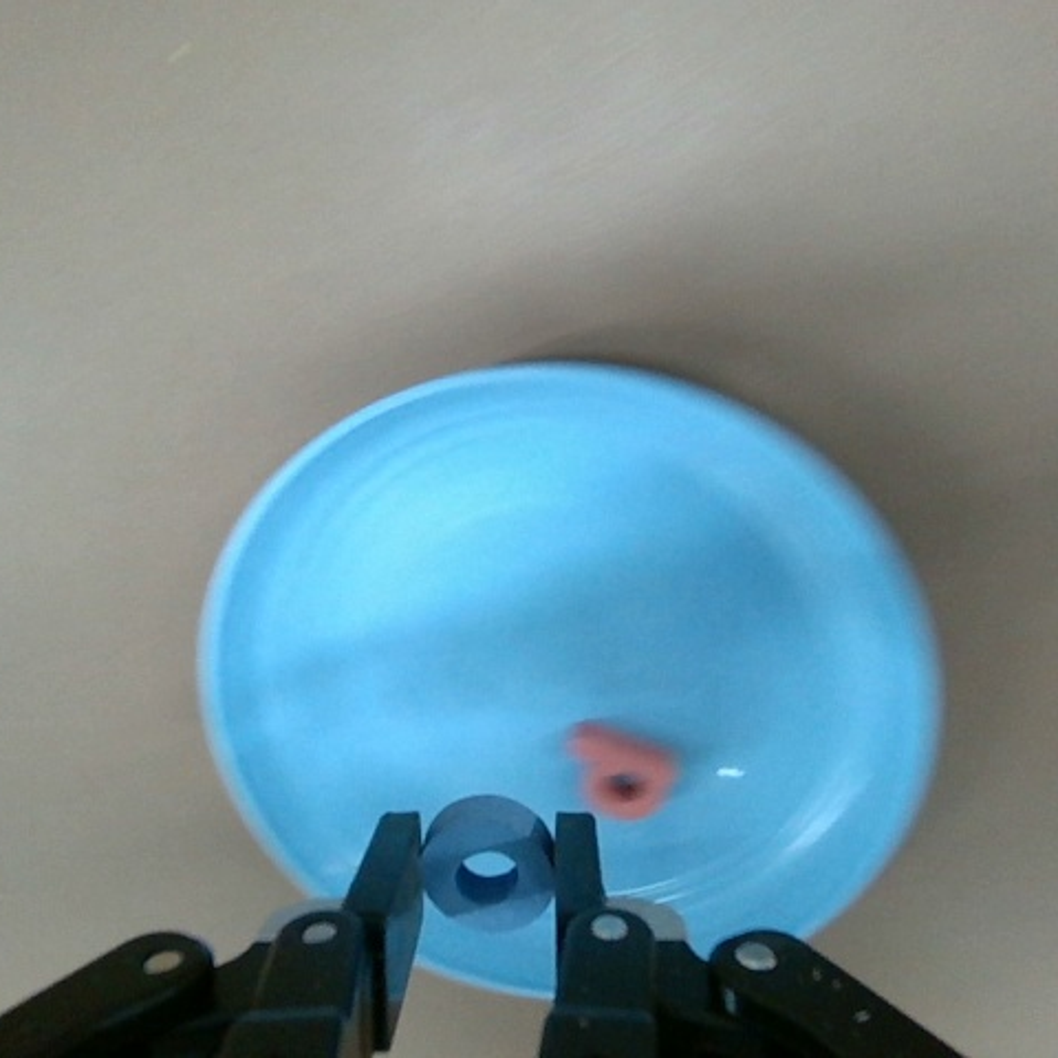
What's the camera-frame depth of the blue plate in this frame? About 235 mm.
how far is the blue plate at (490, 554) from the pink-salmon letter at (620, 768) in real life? About 74 mm.
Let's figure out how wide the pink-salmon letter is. About 29 mm.
